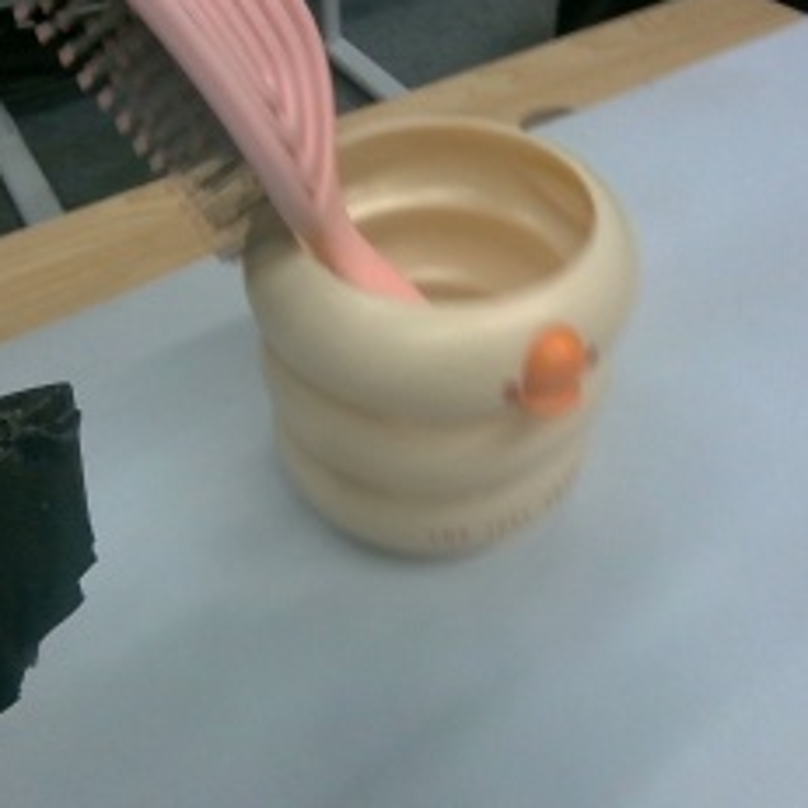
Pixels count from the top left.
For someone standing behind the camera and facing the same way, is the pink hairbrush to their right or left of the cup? left
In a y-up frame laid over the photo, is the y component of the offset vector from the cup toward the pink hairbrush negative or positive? positive
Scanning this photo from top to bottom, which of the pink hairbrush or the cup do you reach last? the cup
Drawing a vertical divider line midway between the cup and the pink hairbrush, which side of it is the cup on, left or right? right
